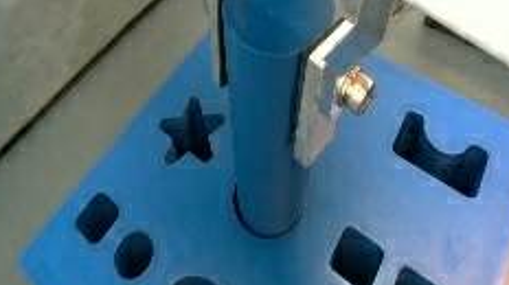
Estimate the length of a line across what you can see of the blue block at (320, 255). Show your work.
Physical size ≈ 25.8 cm
Edge pixels: (43, 232), (506, 272)
Size in the image = √((506 − 43)² + (272 − 232)²) = 465 px
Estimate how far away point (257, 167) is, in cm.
15.5
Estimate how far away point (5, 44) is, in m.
0.301
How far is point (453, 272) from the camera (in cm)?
17.6
